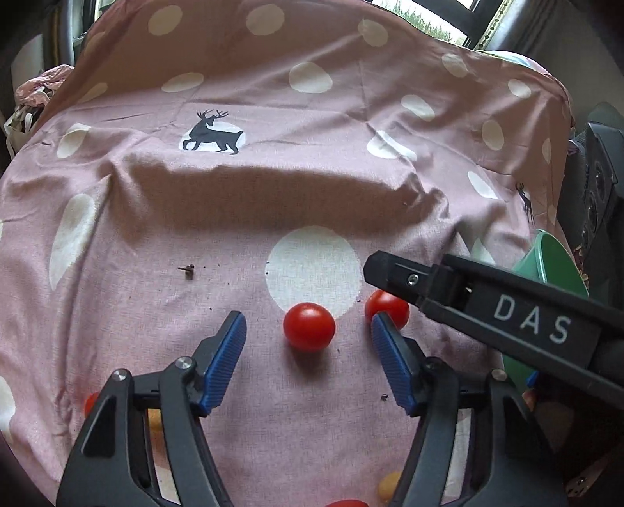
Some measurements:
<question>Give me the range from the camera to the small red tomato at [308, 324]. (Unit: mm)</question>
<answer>It's 119 millimetres away.</answer>
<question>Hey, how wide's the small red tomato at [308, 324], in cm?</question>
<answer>Somewhere near 2.7 centimetres.</answer>
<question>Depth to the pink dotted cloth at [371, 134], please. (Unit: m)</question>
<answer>Approximately 0.267 metres.</answer>
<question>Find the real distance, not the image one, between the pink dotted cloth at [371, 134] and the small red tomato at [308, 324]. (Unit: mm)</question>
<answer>Roughly 249 millimetres.</answer>
